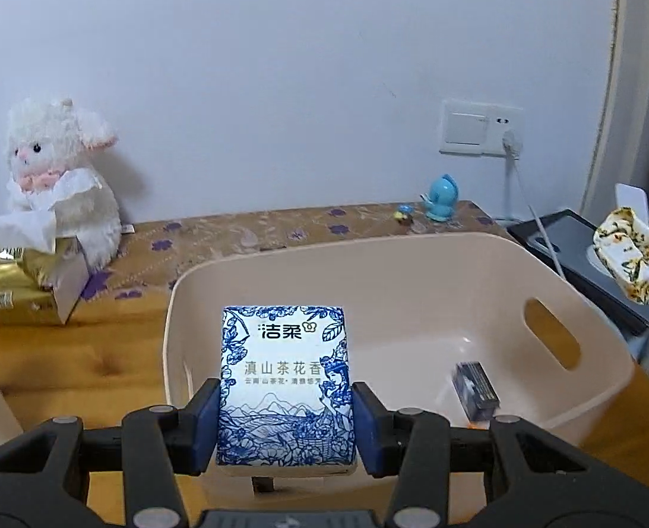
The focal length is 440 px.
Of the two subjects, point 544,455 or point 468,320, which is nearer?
point 544,455

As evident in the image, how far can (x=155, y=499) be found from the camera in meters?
0.062

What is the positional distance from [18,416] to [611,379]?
0.483 m

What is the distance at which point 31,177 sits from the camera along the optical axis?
17.41 inches

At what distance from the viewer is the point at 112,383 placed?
0.358 m

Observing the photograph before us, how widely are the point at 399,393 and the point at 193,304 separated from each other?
188 millimetres

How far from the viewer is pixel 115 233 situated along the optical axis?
54.1 centimetres

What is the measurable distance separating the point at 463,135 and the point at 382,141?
0.477 ft

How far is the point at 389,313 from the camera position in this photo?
39.6cm

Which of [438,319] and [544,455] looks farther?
[438,319]

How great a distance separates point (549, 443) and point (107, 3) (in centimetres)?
62.5

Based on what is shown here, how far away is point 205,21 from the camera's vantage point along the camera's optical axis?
1.668 feet

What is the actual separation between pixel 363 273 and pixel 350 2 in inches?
16.21

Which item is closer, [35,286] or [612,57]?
[35,286]

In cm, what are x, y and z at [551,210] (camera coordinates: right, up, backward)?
(47.8, 11.5, -84.1)

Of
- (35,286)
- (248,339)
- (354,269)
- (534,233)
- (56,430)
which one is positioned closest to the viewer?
(56,430)

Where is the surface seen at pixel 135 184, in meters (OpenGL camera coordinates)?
(-0.274, 0.120, -0.601)

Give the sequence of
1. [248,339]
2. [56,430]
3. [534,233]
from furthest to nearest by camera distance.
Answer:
[534,233] → [248,339] → [56,430]

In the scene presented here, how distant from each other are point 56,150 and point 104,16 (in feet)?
0.637

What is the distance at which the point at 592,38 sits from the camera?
2.136 feet

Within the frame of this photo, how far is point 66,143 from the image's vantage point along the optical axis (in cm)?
45.0

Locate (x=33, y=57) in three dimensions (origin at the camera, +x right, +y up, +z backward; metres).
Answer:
(-0.385, 0.286, -0.457)

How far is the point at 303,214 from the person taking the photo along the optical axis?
2.200 ft
